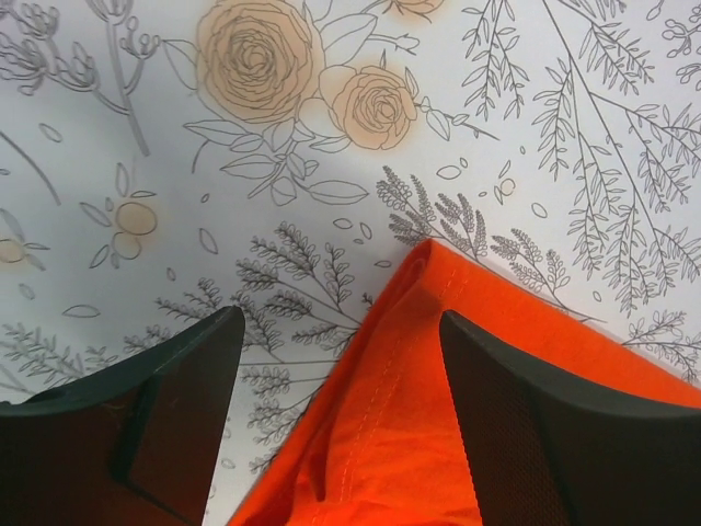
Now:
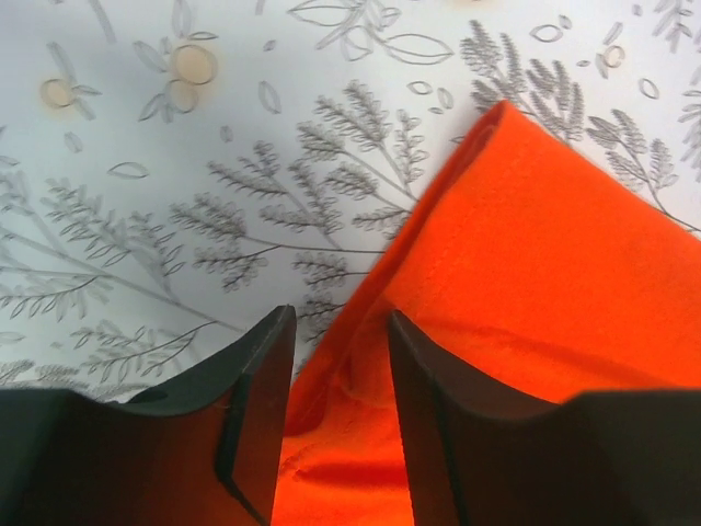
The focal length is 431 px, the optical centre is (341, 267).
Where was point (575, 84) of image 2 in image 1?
[477, 211]
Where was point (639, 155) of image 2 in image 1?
[536, 263]
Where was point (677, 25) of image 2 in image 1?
[556, 160]
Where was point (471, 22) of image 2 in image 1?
[383, 167]
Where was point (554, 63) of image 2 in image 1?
[458, 195]
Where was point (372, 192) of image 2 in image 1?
[308, 312]
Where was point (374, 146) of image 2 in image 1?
[305, 274]
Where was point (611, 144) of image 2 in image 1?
[513, 256]
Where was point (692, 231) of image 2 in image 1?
[588, 320]
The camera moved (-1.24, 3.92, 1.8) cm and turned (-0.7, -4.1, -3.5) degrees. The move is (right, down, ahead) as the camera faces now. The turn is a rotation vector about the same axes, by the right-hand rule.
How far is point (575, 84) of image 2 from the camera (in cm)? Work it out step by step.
Same point in image 1: (477, 211)
Lens distortion: small
Without the rotation = (477, 211) rotated by (0.7, 4.1, 3.5) degrees = (515, 214)
Shift in y = 214 − 84 = 130 px
Pixels from centre = 214 − 267 = -53 px
Depth = (focal length × move down − pixels from centre × move ahead) ÷ shift = (431 × 3.92 − (-53) × 1.8) ÷ 130 = (1689.52 − (-95.4)) ÷ 130 = 1784.92 ÷ 130 = 13.7 cm
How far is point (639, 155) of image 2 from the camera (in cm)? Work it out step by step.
Same point in image 1: (536, 263)
Lens distortion: small
Without the rotation = (536, 263) rotated by (0.7, 4.1, 3.5) degrees = (574, 271)
Shift in y = 271 − 155 = 116 px
Pixels from centre = 271 − 267 = 4 px
Depth = (focal length × move down − pixels from centre × move ahead) ÷ shift = (431 × 3.92 − 4 × 1.8) ÷ 116 = (1689.52 − 7.2) ÷ 116 = 1682.32 ÷ 116 = 14.5 cm
